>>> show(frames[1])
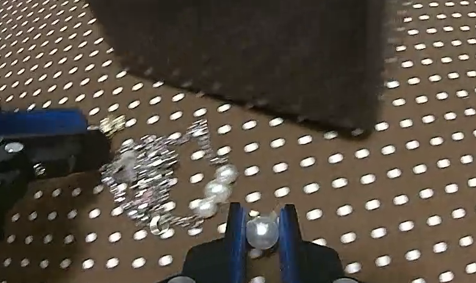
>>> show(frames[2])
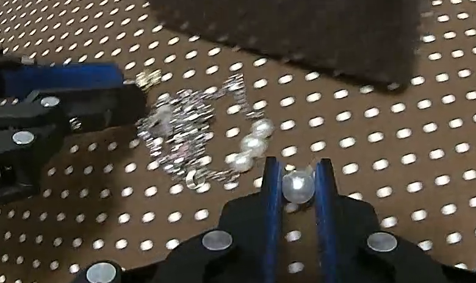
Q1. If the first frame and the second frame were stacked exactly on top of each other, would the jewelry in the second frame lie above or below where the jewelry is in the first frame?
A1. Above

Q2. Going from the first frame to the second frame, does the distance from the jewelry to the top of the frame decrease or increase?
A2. Decrease

